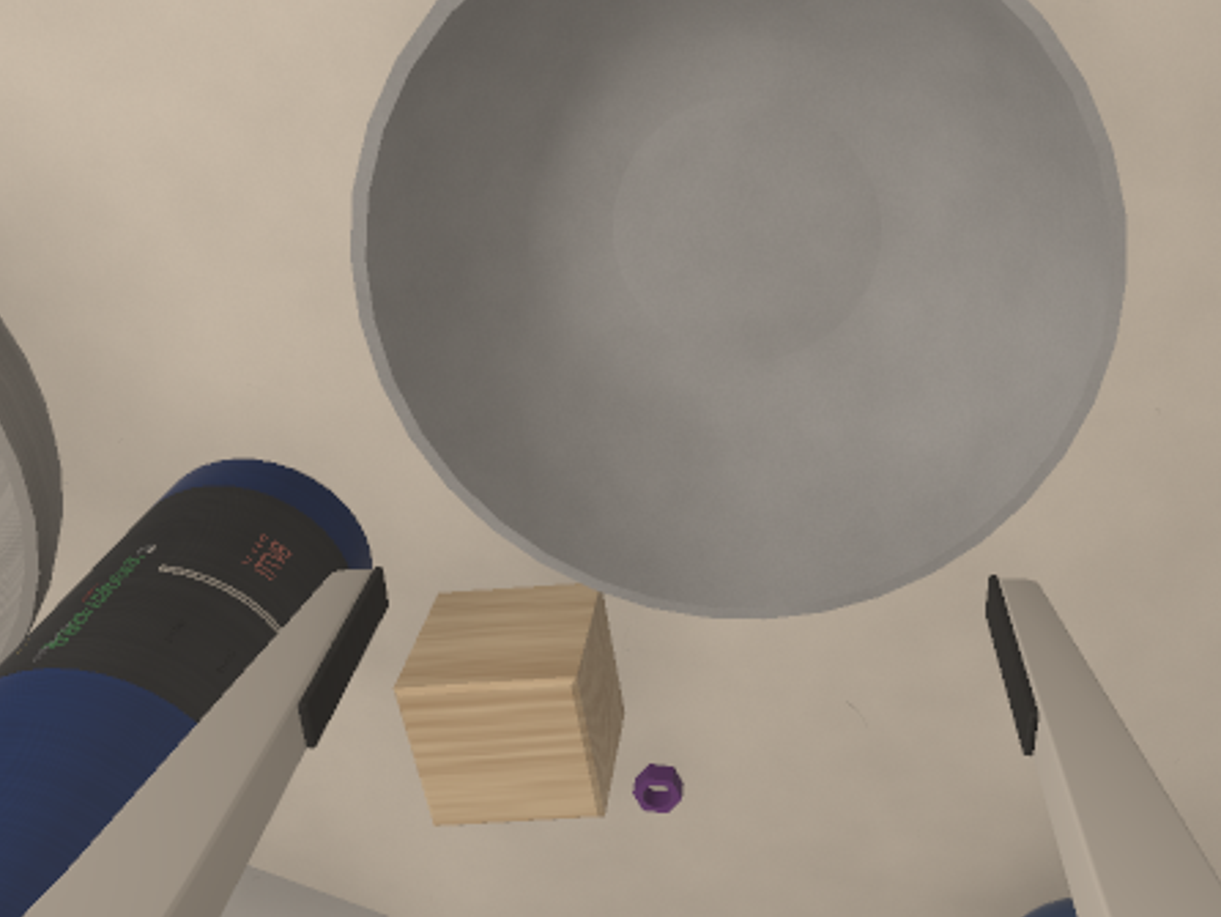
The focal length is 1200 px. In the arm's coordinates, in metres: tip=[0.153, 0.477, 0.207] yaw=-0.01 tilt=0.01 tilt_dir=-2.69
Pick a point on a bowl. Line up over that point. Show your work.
Bowl: at (737, 244)
Spot straight below the gripper: (735, 250)
Offset right in the picture: about 0.001 m
Offset up in the picture: about 0.001 m
Picture right, in the arm's axes = (cos(yaw), sin(yaw)) = (cos(-0.01), sin(-0.01)) = (1.000, -0.010)
Picture up, in the arm's axes = (-sin(yaw), cos(yaw)) = (0.010, 1.000)
Move = offset right * picture right + offset up * picture up = 0.001 * (1.000, -0.010) + 0.001 * (0.010, 1.000) = (0.001, 0.001) m
New position = tip + move = (0.153, 0.477) + (0.001, 0.001) = (0.154, 0.478) m
Length of the move = sqrt(0.001^2 + 0.001^2) = 0.001 m
Lined up before moving (within 0.02 m)? 0.001 < 0.02, so yes
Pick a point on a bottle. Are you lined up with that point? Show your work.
Bottle: at (108, 696)
Spot straight below the gripper: (735, 250)
Offset right in the picture: about -0.115 m
Offset up in the picture: about -0.062 m
Picture right, in the arm's axes = (cos(yaw), sin(yaw)) = (cos(-0.01), sin(-0.01)) = (1.000, -0.010)
Picture up, in the arm's axes = (-sin(yaw), cos(yaw)) = (0.010, 1.000)
Move = offset right * picture right + offset up * picture up = -0.115 * (1.000, -0.010) + (-0.062) * (0.010, 1.000) = (-0.116, -0.061) m
New position = tip + move = (0.153, 0.477) + (-0.116, -0.061) = (0.037, 0.416) m
Length of the move = sqrt((-0.116)^2 + (-0.061)^2) = 0.131 m
Lined up (within 0.02 m)? 0.131 >= 0.02, so no
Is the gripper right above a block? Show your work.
Block: at (513, 704)
Spot straight below the gripper: (735, 250)
Offset right in the picture: about -0.052 m
Offset up in the picture: about -0.103 m
Picture right, in the arm's axes = (cos(yaw), sin(yaw)) = (cos(-0.01), sin(-0.01)) = (1.000, -0.010)
Picture up, in the arm's axes = (-sin(yaw), cos(yaw)) = (0.010, 1.000)
Move = offset right * picture right + offset up * picture up = -0.052 * (1.000, -0.010) + (-0.103) * (0.010, 1.000) = (-0.053, -0.102) m
New position = tip + move = (0.153, 0.477) + (-0.053, -0.102) = (0.100, 0.375) m
Length of the move = sqrt((-0.053)^2 + (-0.102)^2) = 0.115 m
Lined up (within 0.02 m)? 0.115 >= 0.02, so no
